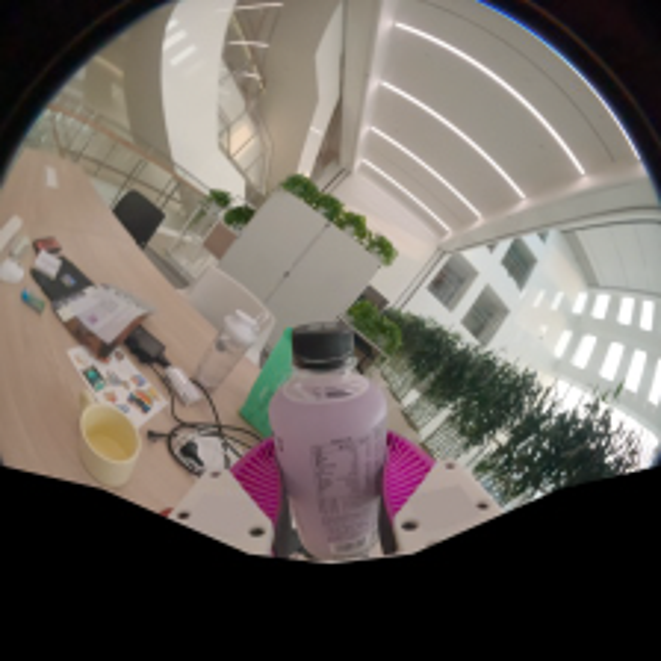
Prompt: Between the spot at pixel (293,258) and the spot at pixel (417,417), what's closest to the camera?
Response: The spot at pixel (293,258).

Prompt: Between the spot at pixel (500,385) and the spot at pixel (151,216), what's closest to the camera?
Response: The spot at pixel (151,216).

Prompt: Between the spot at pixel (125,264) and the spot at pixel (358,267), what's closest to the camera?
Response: The spot at pixel (125,264).

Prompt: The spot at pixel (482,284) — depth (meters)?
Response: 5.77m.

